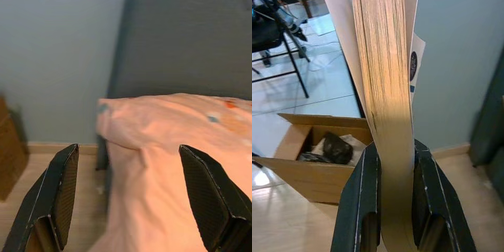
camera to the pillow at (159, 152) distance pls around 14.8 inches
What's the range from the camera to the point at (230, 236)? around 2.9 inches
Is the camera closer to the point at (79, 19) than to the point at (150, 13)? no
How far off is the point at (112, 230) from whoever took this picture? around 15.5 inches
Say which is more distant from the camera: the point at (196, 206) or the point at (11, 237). the point at (196, 206)
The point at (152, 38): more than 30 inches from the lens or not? no
